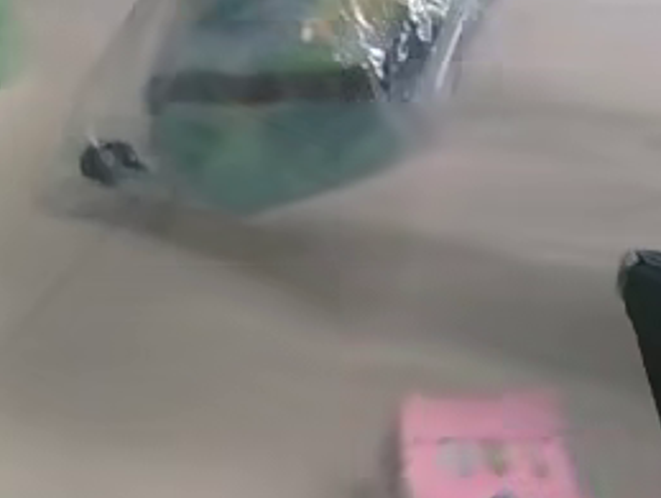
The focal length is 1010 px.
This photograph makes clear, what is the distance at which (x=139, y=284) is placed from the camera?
1.567 ft

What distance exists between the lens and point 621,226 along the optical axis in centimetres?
51.0

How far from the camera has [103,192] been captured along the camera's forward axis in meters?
0.550

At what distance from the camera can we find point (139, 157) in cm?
47.5

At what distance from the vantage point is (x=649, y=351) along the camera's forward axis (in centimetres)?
10.5

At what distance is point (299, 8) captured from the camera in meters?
0.407

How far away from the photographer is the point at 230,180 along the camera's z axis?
45.6 cm

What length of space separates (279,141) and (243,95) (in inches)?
0.99

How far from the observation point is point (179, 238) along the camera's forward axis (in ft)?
1.668

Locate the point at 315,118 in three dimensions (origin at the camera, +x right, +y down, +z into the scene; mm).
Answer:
(-7, -53, 416)

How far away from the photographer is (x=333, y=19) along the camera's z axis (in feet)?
1.314

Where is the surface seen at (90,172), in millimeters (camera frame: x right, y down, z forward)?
(-122, -39, 503)

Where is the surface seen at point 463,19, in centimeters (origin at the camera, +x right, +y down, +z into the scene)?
(5.1, -9.0, 40.5)
